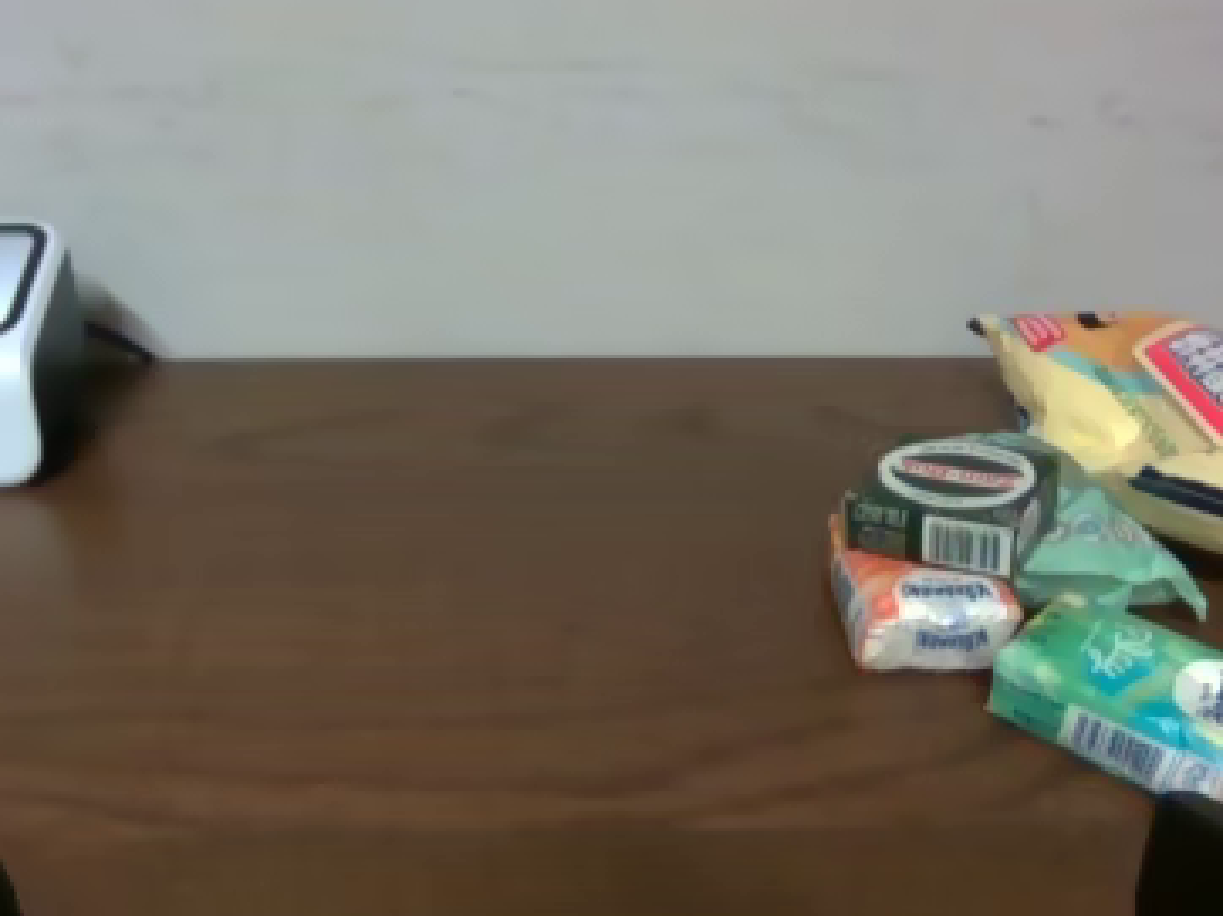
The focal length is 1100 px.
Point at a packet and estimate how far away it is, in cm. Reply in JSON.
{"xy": [1150, 701], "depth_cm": 32.7}
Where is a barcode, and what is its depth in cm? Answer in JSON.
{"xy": [971, 545], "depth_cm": 38.5}
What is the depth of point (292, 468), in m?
0.51
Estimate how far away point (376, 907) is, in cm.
29.7
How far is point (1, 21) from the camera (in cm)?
52.7
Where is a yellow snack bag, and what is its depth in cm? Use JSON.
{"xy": [1204, 478], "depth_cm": 38.8}
